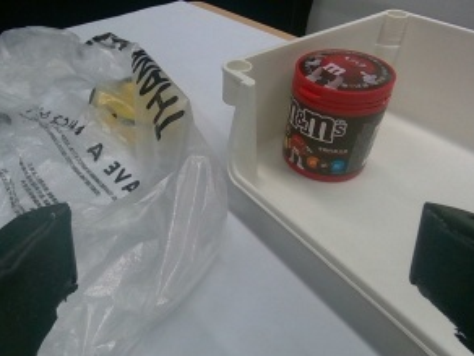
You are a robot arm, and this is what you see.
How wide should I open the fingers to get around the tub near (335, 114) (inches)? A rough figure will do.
About 2 inches.
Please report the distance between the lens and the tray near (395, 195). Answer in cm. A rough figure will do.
About 25 centimeters.
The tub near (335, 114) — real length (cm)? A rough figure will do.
About 9 centimeters.
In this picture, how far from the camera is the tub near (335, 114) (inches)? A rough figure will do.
About 9 inches.
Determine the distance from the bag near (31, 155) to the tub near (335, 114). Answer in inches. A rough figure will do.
About 9 inches.
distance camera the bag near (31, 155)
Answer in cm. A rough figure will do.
About 27 centimeters.
